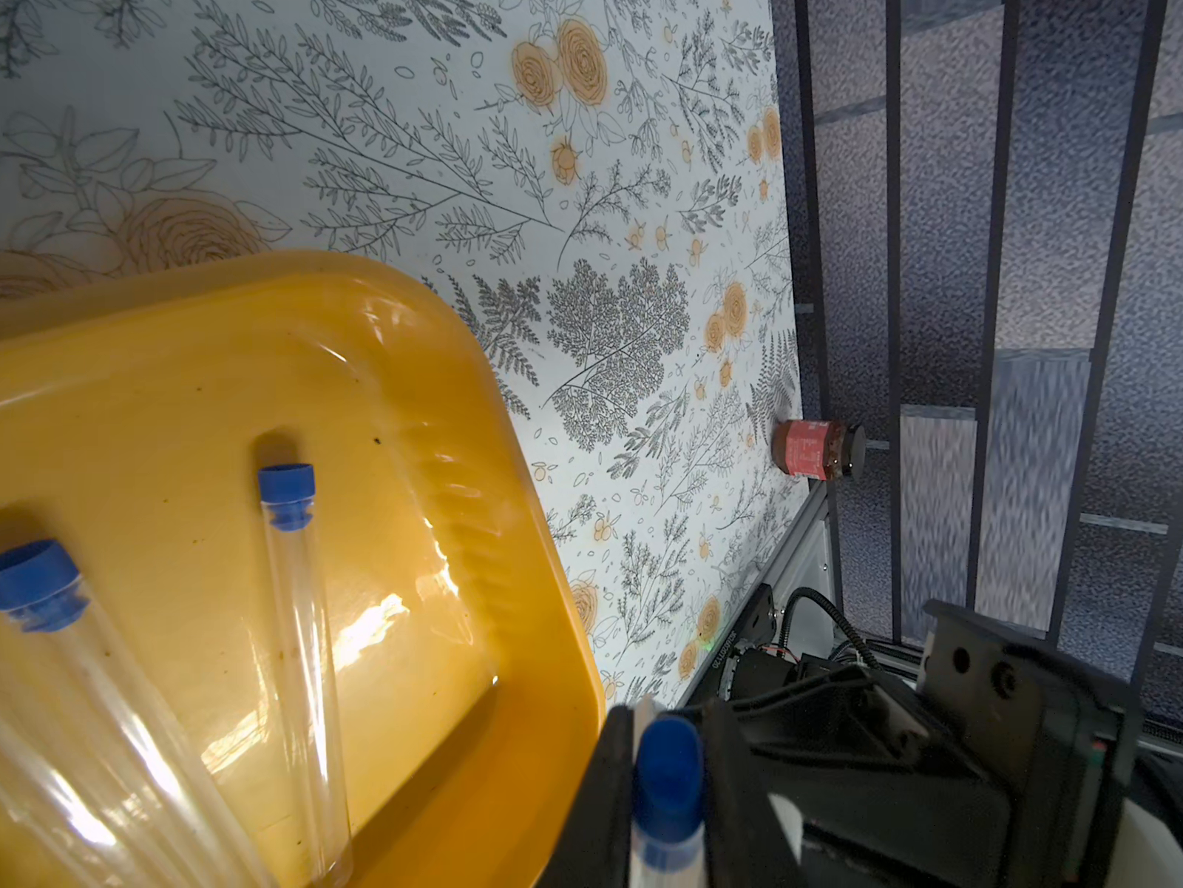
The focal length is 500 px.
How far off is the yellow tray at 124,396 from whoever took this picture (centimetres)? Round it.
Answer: I'd estimate 15 cm.
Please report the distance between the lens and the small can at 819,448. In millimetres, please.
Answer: Close to 500 mm.
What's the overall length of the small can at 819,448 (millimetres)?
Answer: Somewhere around 91 mm.
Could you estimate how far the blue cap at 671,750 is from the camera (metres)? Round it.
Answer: The camera is 0.09 m from the blue cap at 671,750.
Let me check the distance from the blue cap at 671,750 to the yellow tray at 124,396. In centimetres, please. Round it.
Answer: It comes to 18 cm.
